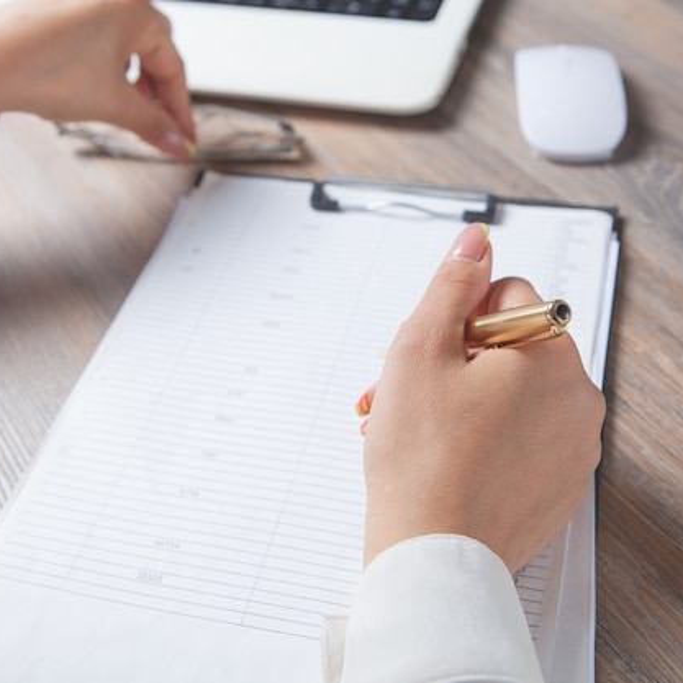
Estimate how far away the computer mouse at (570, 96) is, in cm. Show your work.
Opposite edges: (570, 44), (570, 162)
True size ≈ 9.2 cm
Size in pixels = 162 - 44 = 118 px
Focal length ≈ 880 px
Depth = focal length · true size / size in pixels = 880 · 9.2 / 118 = 68.6 cm
